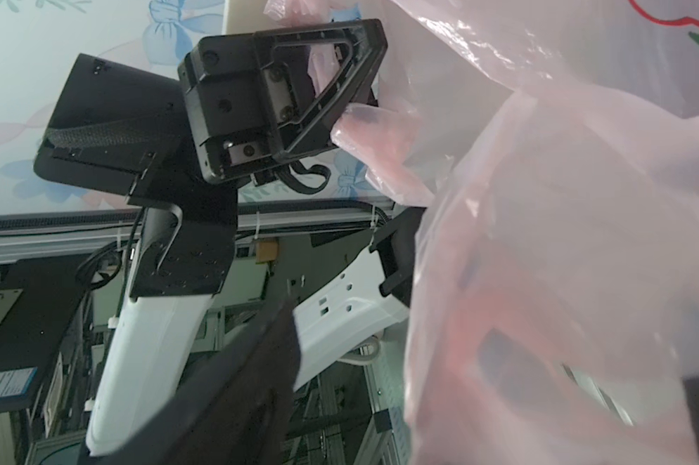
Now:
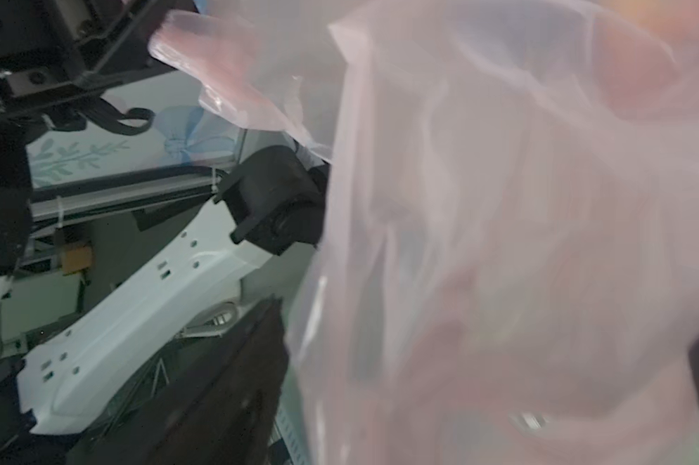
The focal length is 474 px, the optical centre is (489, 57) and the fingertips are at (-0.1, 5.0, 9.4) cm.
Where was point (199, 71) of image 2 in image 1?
[367, 157]
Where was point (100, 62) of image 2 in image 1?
[293, 143]
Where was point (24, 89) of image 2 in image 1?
[239, 159]
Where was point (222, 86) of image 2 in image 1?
[384, 170]
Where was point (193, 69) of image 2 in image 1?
[363, 155]
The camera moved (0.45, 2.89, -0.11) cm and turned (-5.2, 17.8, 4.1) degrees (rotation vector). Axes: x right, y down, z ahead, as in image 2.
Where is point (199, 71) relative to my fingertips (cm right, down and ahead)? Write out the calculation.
In image 1: (367, 157)
Lens distortion: small, but non-square pixels can throw off triangulation
Estimated depth ≈ 22.6 cm
Right of the camera = (x − centre x) × depth / focal length = (199 − 489) × 22.6 / 474 = -13.8 cm
Down from the camera = (y − centre y) × depth / focal length = (71 − 57) × 22.6 / 474 = 0.7 cm
Offset = (right, down, depth) − fingertips = (-13.8, 0.7, 22.6) − (-0.1, 5.0, 9.4) = (-13.7, -4.3, 13.2) cm
Would the fingertips close on that exact spot? no
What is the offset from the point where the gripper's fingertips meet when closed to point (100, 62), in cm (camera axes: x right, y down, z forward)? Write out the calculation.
In image 1: (293, 143)
Lens distortion: small, but non-square pixels can throw off triangulation
Estimated depth ≈ 21.2 cm
Right of the camera = (x − centre x) × depth / focal length = (100 − 489) × 21.2 / 474 = -17.4 cm
Down from the camera = (y − centre y) × depth / focal length = (62 − 57) × 21.2 / 474 = 0.2 cm
Offset = (right, down, depth) − fingertips = (-17.4, 0.2, 21.2) − (-0.1, 5.0, 9.4) = (-17.3, -4.8, 11.8) cm
Would the fingertips close on that exact spot? no
